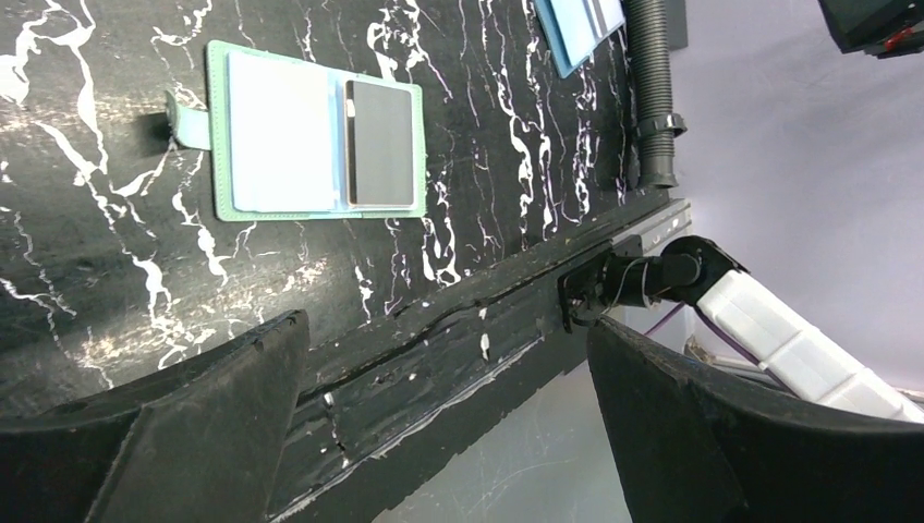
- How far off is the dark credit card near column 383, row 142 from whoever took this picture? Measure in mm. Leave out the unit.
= 344
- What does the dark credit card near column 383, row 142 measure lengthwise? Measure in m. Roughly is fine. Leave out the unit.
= 0.09
